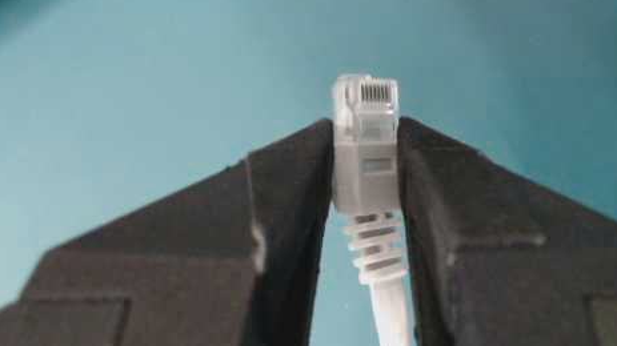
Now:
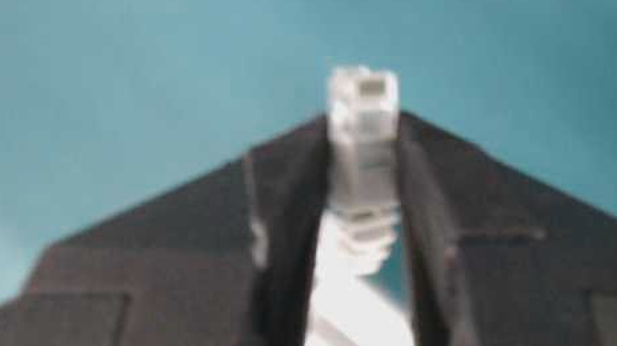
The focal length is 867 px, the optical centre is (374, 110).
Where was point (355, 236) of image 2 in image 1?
moved
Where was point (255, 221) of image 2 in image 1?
on the gripper
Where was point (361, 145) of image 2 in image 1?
moved
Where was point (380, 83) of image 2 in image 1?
moved
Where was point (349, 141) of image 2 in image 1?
moved
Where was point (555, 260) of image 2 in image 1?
on the gripper
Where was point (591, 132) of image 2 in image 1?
out of view
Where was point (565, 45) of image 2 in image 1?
out of view
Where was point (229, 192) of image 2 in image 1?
on the gripper
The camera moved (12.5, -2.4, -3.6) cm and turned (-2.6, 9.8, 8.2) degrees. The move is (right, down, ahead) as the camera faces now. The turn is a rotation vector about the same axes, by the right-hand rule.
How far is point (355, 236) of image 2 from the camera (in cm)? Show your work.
Same point in image 1: it moved, so can't triangulate
Depth ≈ 15.9 cm
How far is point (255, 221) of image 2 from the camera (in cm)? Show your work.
Same point in image 1: it moves with the camera, so can't triangulate
Depth ≈ 9.3 cm
